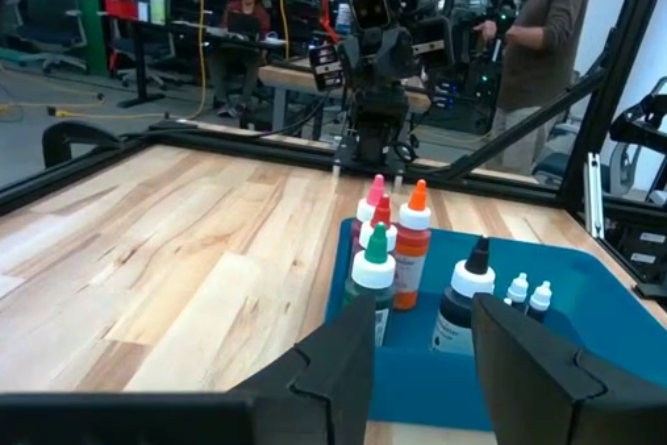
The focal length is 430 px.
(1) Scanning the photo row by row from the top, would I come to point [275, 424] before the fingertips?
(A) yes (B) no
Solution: B
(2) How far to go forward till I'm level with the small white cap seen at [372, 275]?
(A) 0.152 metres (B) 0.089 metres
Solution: A
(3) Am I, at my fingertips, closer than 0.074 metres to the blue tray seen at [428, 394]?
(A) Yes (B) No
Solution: B
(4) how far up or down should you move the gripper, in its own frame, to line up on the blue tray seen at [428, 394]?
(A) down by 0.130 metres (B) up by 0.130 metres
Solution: A
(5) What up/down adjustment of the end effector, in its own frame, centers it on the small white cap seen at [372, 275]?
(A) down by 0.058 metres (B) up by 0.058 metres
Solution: A
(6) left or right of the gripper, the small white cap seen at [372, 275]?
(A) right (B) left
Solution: B
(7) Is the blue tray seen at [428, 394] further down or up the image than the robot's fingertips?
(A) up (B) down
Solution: B
